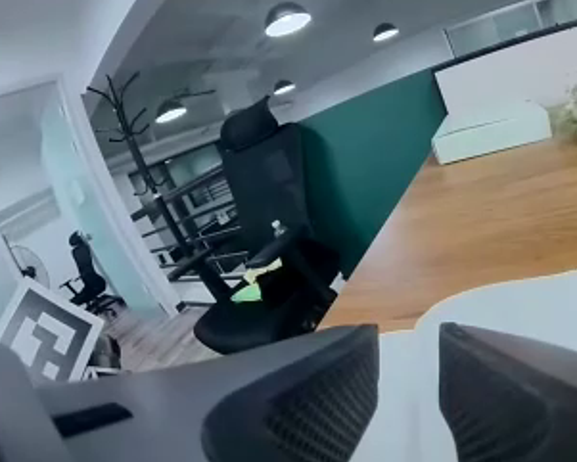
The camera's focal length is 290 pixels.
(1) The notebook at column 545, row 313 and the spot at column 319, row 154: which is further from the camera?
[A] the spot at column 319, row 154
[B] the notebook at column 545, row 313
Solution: [A]
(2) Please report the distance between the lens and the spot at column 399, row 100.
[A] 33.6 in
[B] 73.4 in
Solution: [A]
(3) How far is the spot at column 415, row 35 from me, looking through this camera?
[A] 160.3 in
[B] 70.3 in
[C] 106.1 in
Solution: [A]
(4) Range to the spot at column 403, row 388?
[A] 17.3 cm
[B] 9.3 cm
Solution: [A]
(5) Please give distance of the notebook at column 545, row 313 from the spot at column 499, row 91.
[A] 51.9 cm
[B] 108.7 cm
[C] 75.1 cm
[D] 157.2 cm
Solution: [C]
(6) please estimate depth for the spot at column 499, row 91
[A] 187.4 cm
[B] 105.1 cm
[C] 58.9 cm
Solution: [C]
